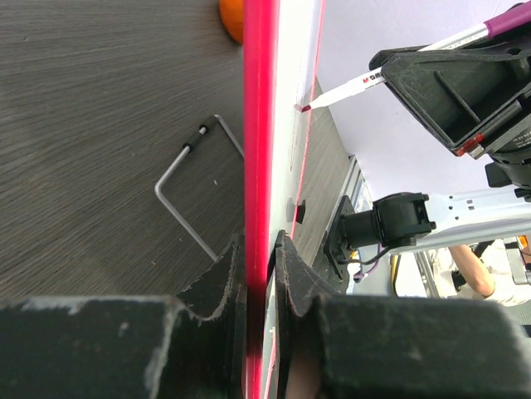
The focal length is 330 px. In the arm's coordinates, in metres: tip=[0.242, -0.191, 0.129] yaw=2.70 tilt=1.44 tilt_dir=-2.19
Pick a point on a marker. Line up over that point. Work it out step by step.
Marker: at (518, 16)
Spot straight below the gripper: (109, 279)
Error right in the picture ~ 0.093 m
Error up in the picture ~ 0.152 m
Picture right, in the arm's axes = (cos(yaw), sin(yaw)) = (cos(2.70), sin(2.70)) = (-0.904, 0.427)
Picture up, in the arm's axes = (-sin(yaw), cos(yaw)) = (-0.427, -0.904)
Move = error right * picture right + error up * picture up = 0.093 * (-0.904, 0.427) + 0.152 * (-0.427, -0.904) = (-0.149, -0.098) m
Target = tip + move = (0.242, -0.191) + (-0.149, -0.098) = (0.093, -0.289) m
Distance to move = sqrt((-0.149)**2 + (-0.098)**2) = 0.178 m
Lined up before moving (within 0.02 m)? 0.178 >= 0.02, so no
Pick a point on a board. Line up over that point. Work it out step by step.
Board: at (268, 132)
Spot straight below the gripper: (109, 279)
Error right in the picture ~ -0.067 m (measured in the arm's xy plane; from this camera angle, the point appears right of the landing spot)
Error up in the picture ~ -0.007 m (measured in the arm's xy plane; from this camera angle, the point appears above the landing spot)
Picture right, in the arm's axes = (cos(yaw), sin(yaw)) = (cos(2.70), sin(2.70)) = (-0.904, 0.427)
Picture up, in the arm's axes = (-sin(yaw), cos(yaw)) = (-0.427, -0.904)
Move = error right * picture right + error up * picture up = -0.067 * (-0.904, 0.427) + (-0.007) * (-0.427, -0.904) = (0.064, -0.022) m
Target = tip + move = (0.242, -0.191) + (0.064, -0.022) = (0.306, -0.213) m
Distance to move = sqrt(0.064**2 + (-0.022)**2) = 0.068 m
Lined up before moving (within 0.02 m)? 0.068 >= 0.02, so no
